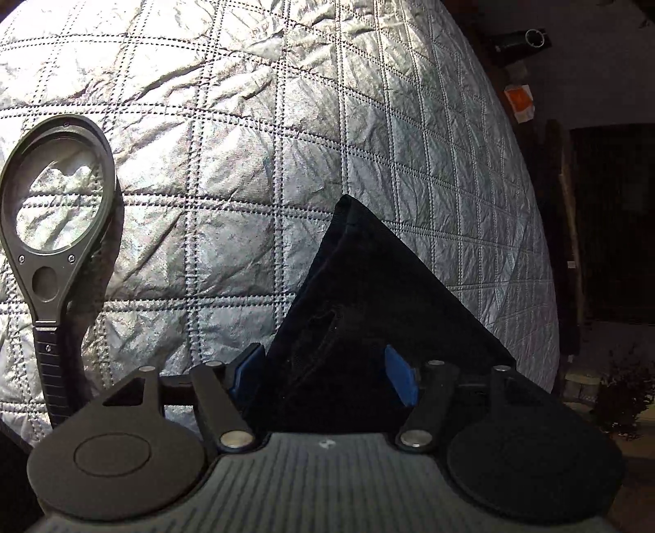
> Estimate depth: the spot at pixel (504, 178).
0.381 meters
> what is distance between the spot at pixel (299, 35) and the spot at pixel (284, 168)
0.116 meters
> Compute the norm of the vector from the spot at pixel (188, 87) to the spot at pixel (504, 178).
0.426 meters
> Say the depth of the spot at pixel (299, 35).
0.174 meters
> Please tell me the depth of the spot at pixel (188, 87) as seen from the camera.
0.134 meters
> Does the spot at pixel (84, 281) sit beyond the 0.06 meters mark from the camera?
yes
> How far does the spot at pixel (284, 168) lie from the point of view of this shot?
0.175 meters
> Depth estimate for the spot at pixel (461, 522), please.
0.035 meters
